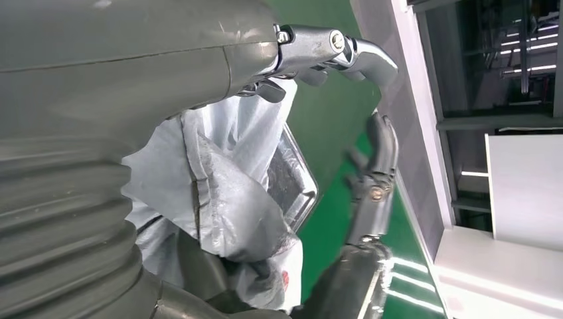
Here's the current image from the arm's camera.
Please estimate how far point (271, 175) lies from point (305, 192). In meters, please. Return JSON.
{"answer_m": 0.067}
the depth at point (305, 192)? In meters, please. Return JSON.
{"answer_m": 0.398}
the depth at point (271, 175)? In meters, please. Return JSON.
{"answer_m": 0.357}
